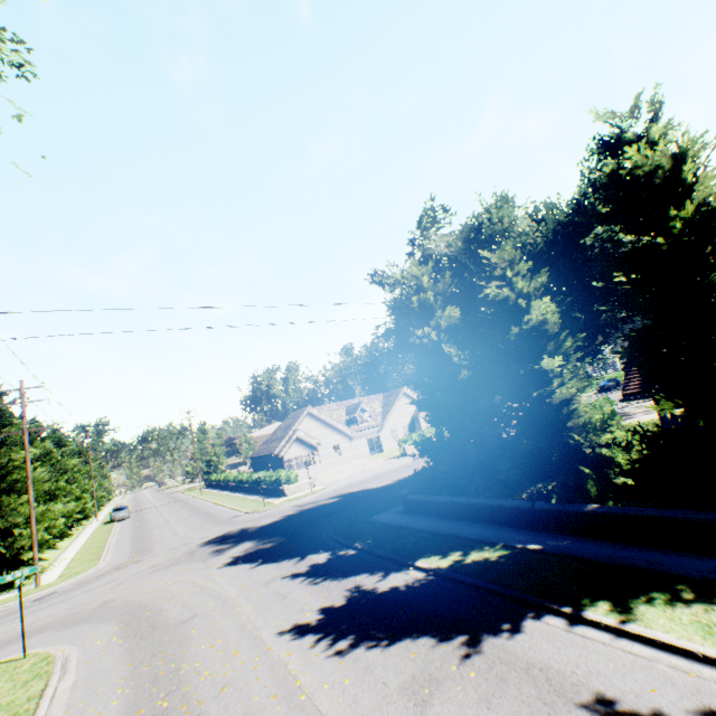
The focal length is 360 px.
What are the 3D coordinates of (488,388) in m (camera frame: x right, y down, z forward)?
(6.61, 1.56, 18.16)

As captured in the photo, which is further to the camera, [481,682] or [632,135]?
[632,135]

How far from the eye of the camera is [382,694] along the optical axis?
6090 millimetres

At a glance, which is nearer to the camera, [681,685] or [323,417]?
[681,685]

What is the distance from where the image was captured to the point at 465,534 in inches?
469

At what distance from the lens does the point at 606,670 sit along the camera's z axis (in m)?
5.46

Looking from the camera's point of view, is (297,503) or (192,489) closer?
(297,503)

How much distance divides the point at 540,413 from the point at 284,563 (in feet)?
35.6

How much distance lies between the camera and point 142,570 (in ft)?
58.7

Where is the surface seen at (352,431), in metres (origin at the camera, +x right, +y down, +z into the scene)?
(-0.63, 9.18, 44.84)

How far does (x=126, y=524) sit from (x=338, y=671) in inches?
1618

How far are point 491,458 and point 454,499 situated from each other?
2.13 m

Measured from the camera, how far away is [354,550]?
13281mm

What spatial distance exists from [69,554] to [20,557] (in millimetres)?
7497

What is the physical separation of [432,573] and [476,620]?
2596 millimetres

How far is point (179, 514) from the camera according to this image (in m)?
35.5

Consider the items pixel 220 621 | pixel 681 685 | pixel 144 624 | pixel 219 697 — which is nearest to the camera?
pixel 681 685

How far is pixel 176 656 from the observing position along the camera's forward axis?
8984mm

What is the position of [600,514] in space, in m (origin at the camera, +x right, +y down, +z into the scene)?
(6.38, 4.11, 9.43)

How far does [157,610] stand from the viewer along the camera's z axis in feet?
40.1

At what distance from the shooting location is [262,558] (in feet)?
49.0

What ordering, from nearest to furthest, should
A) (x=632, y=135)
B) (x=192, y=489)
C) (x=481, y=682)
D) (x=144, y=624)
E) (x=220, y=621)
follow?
(x=481, y=682) → (x=632, y=135) → (x=220, y=621) → (x=144, y=624) → (x=192, y=489)

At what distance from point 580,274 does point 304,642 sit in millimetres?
17017
